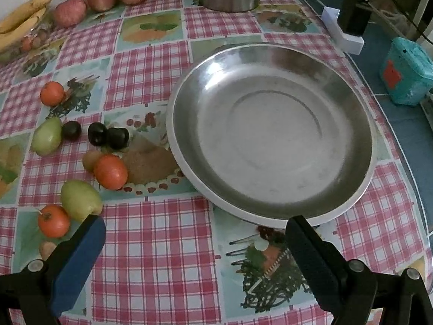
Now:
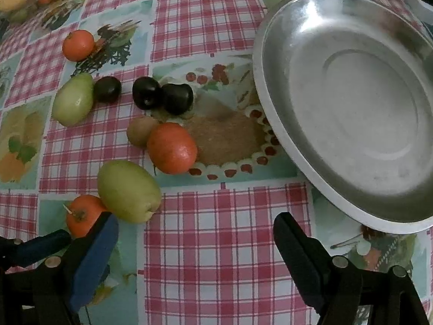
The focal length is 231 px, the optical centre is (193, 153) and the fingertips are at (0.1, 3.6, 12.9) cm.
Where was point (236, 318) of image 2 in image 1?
[157, 298]
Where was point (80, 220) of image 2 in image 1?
[47, 220]
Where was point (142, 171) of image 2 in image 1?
[90, 188]
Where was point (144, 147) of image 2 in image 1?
[92, 171]
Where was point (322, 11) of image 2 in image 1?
[235, 62]
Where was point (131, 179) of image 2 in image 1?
[80, 192]
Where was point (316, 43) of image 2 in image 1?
[228, 89]
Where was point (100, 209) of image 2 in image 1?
[62, 213]
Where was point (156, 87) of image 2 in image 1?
[104, 129]
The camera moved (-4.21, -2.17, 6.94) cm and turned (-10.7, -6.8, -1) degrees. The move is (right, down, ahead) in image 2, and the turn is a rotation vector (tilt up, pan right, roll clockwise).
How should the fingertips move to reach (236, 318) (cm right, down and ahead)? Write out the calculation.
Match in image 1: (157, 298)
Lens distortion: too large to triangulate
Depth: about 13.0 cm
Right of the camera: about 3.0 cm
Down from the camera: about 11.6 cm
From the fingertips = (right, down, depth) - fingertips = (3.0, 11.6, 13.0) - (0.1, 3.6, 12.9) = (2.9, 8.0, 0.1) cm
Would the fingertips close on that exact spot? no
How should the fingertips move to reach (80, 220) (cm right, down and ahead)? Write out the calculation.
Match in image 1: (47, 220)
Lens distortion: too large to triangulate
Depth: about 14.6 cm
Right of the camera: about -8.1 cm
Down from the camera: about 4.8 cm
From the fingertips = (right, down, depth) - fingertips = (-8.1, 4.8, 14.6) - (0.1, 3.6, 12.9) = (-8.2, 1.2, 1.7) cm
Would the fingertips close on that exact spot? no
